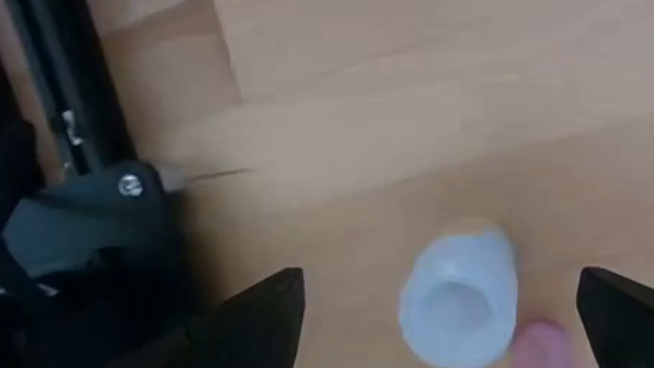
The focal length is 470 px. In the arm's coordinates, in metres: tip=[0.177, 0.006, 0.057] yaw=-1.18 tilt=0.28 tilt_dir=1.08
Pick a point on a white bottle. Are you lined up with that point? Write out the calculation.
White bottle: pixel (459, 296)
Going straight down, the gripper lands at: (444, 271)
Error right in the image ≈ 0.005 m
Error up in the image ≈ -0.007 m
Image right, in the arm's axes = (cos(yaw), sin(yaw)) = (cos(-1.18), sin(-1.18)) = (0.381, -0.925)
Image up, in the arm's axes = (-sin(yaw), cos(yaw)) = (0.925, 0.381)
Move = error right × image right + error up × image up = 0.005 × (0.381, -0.925) + (-0.007) × (0.925, 0.381) = (-0.005, -0.007) m
Goal = tip + move = (0.177, 0.006) + (-0.005, -0.007) = (0.172, -0.001) m
Distance to move = √((-0.005)² + (-0.007)²) = 0.009 m
Lined up (within 0.02 m)? 0.009 < 0.02, so yes
